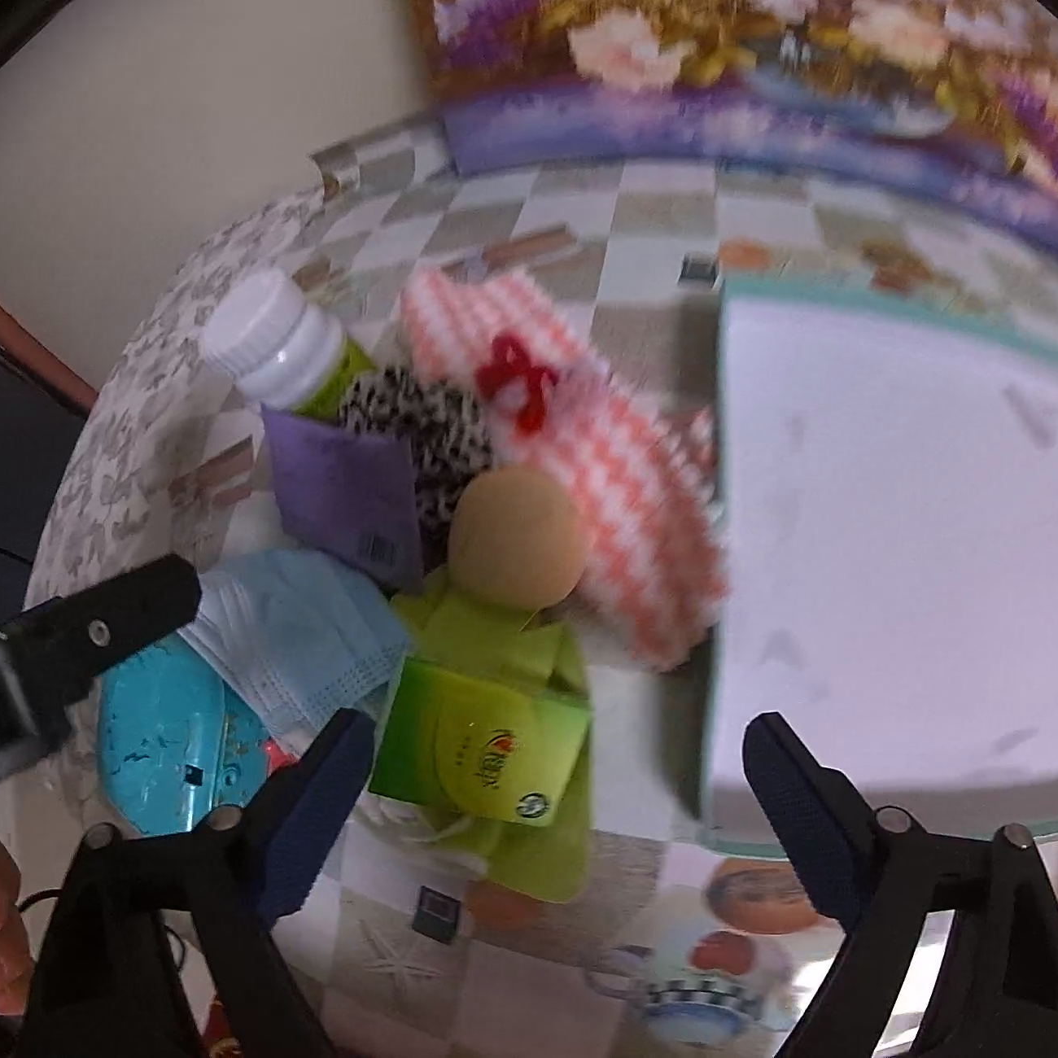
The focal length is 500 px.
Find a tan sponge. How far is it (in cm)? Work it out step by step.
Location: (521, 546)
Opposite edges: (501, 606), (539, 469)
Apparent span = √((539 - 501)² + (606 - 469)²) = 142 px
Actual span ≈ 4.9 cm
Distance = focal length · actual span / apparent span = 500 · 4.9 / 142 = 17.3 cm
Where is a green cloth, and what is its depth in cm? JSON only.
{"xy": [537, 823], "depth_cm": 15.4}
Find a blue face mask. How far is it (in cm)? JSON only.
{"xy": [293, 636], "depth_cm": 15.2}
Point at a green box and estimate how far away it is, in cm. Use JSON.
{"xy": [480, 749], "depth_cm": 14.4}
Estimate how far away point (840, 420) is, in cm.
18.7
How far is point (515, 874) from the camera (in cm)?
15.3
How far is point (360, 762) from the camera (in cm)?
9.4
